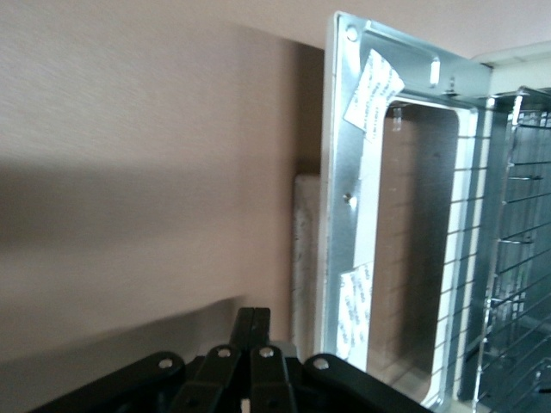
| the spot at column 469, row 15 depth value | 30.1cm. |
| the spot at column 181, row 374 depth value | 10.2cm. |
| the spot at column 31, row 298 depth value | 12.1cm. |
